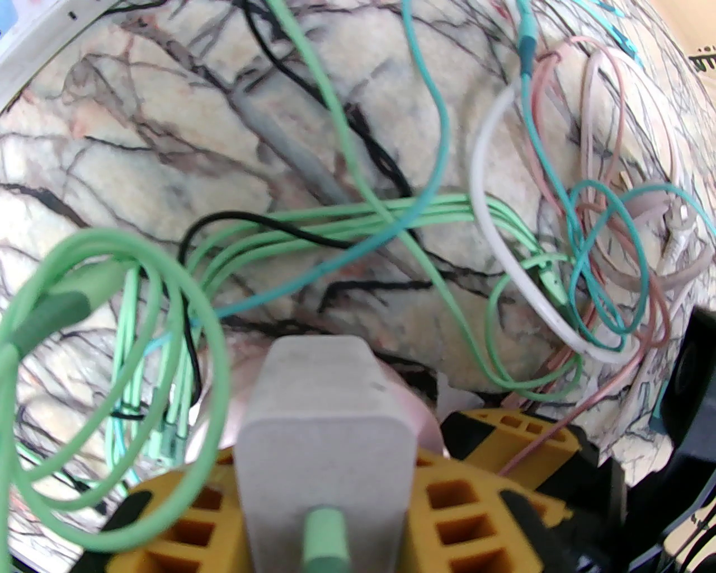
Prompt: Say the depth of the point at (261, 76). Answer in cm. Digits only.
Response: 12.7

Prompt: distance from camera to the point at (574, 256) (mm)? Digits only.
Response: 157

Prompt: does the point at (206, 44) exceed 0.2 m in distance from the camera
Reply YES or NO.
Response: NO

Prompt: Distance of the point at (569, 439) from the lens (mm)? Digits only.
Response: 122

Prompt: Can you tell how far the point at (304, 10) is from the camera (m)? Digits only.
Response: 0.125

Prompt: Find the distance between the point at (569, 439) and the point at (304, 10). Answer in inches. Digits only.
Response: 8.4

